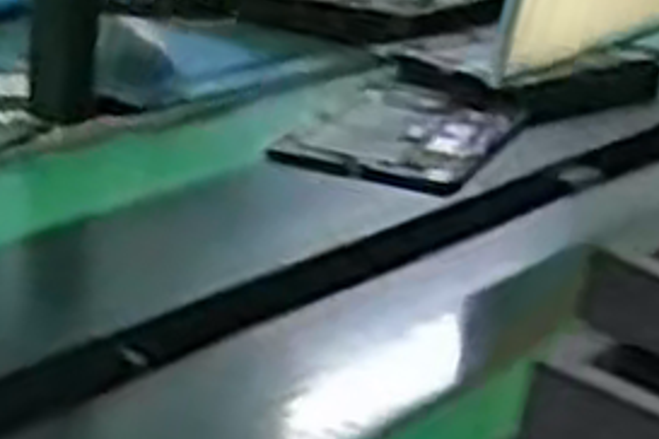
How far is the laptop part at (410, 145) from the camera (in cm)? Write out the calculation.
Opposite edges: (267, 154), (524, 117)
Real size ~ 22.7 cm
Size in pixels = sqrt((524 - 267)**2 + (154 - 117)**2) = 260 px
Focal length ~ 1750 px
Depth = focal length * real size / size in pixels = 1750 * 22.7 / 260 = 152.8 cm
